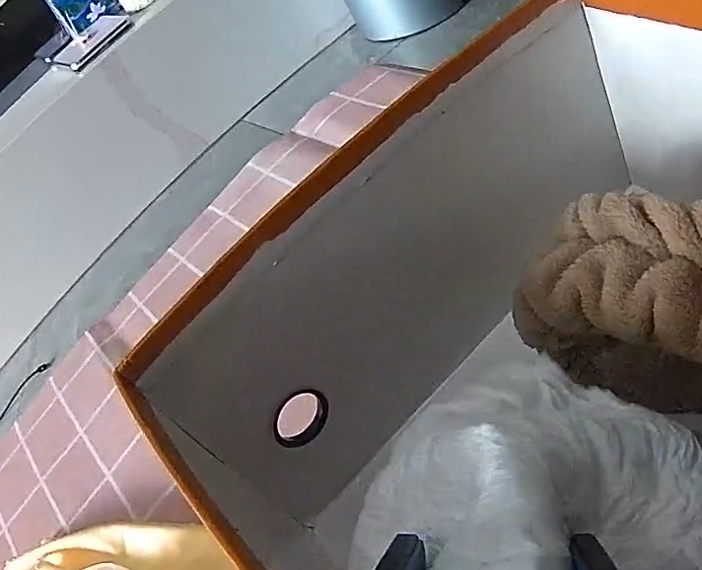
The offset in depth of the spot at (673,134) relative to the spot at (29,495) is -4.0 in.
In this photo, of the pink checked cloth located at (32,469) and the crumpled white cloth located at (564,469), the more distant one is the pink checked cloth.
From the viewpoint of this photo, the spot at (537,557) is 4.7 in away.
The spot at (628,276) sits 7.2 in from the camera.
